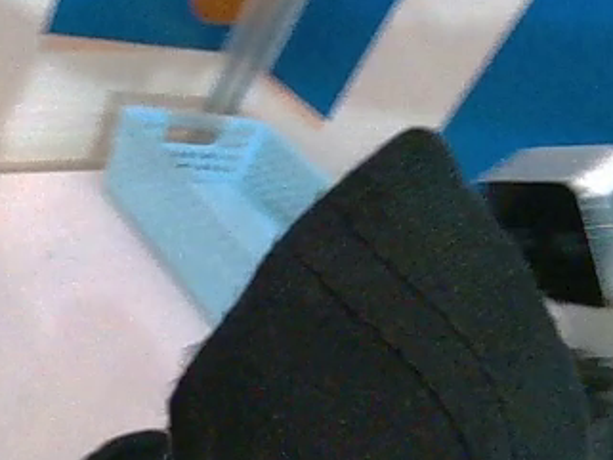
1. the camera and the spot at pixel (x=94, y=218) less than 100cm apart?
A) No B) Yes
B
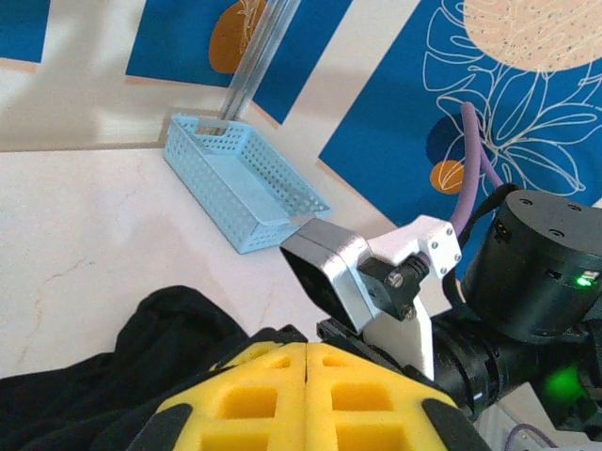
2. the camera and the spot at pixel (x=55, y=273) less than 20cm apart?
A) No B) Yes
A
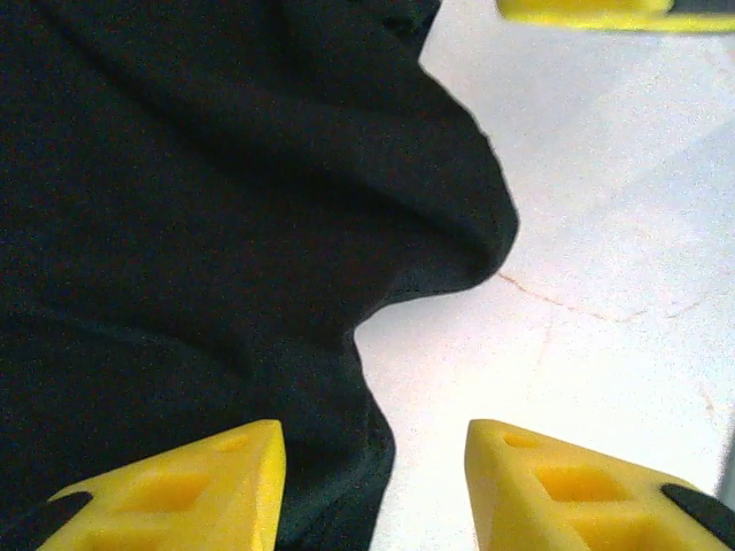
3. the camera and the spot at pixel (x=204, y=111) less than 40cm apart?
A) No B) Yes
B
